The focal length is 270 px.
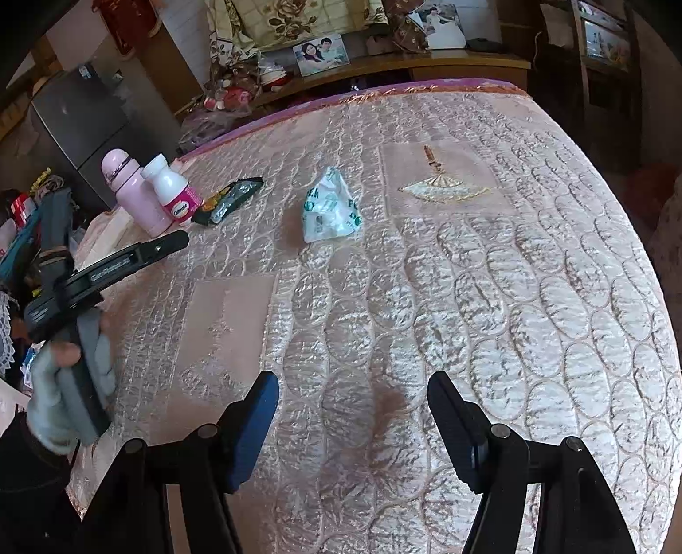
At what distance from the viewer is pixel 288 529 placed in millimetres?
97

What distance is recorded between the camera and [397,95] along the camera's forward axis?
0.405 metres

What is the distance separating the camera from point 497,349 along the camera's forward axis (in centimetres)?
12.6

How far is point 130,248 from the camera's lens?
0.513 ft

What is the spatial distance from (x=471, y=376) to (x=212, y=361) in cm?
17.5

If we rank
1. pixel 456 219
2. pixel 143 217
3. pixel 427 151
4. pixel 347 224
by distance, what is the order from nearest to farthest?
pixel 456 219, pixel 347 224, pixel 427 151, pixel 143 217

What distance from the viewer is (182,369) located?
7.34 inches

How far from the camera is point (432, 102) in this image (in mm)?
348

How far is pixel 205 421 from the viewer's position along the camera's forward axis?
0.152m

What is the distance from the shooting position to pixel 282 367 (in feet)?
0.529

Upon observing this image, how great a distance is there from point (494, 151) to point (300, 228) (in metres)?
0.214

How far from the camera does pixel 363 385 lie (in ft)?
0.455

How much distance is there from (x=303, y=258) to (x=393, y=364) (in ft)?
0.365

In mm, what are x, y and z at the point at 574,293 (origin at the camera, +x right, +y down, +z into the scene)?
(145, 6, 125)

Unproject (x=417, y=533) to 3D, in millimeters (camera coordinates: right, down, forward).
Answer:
(36, 118, 81)

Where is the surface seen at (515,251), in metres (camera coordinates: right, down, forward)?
(0.116, -0.020, 0.157)

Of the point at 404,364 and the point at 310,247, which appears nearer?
the point at 404,364

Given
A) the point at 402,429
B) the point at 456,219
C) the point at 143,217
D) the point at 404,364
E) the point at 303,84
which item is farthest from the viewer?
the point at 303,84

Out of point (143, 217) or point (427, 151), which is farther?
point (143, 217)

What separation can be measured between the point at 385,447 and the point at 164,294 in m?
0.271

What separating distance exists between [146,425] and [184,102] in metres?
2.004

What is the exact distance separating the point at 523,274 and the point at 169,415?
0.276m

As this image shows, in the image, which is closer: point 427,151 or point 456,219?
point 456,219
